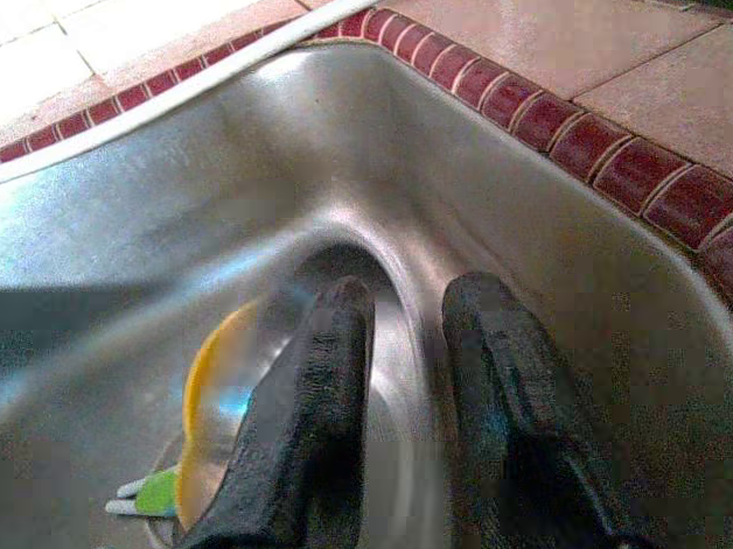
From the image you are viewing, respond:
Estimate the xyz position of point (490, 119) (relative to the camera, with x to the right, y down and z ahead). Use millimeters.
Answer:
(46, -58, 173)

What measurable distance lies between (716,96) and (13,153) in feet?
1.100

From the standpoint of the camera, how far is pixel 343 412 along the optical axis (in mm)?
62

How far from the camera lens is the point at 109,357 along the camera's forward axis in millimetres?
337

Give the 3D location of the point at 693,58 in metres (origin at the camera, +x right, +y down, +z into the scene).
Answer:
(0.108, -0.071, 0.152)

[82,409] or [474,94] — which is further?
[82,409]

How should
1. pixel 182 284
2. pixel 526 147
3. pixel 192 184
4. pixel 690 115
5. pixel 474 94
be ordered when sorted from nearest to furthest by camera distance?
pixel 690 115 < pixel 526 147 < pixel 474 94 < pixel 192 184 < pixel 182 284

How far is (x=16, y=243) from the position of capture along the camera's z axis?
0.924ft

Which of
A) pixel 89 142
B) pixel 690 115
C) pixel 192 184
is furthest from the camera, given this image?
pixel 192 184

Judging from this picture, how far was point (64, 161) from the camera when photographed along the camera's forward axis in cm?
26.2

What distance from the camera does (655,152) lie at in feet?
0.423

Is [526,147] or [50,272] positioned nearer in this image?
[526,147]

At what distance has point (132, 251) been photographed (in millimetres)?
313

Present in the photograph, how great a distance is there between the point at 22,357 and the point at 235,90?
0.237 meters

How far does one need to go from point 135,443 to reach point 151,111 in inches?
8.10

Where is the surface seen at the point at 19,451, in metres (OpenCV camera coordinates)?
(-0.233, 0.119, 0.315)

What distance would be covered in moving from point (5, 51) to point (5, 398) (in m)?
0.230

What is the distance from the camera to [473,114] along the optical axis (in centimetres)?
18.1

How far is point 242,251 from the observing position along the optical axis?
1.105ft

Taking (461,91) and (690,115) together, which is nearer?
(690,115)

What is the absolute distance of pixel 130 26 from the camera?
0.310 metres

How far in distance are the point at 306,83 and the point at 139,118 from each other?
0.096 meters

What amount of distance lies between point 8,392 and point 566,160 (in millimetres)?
377
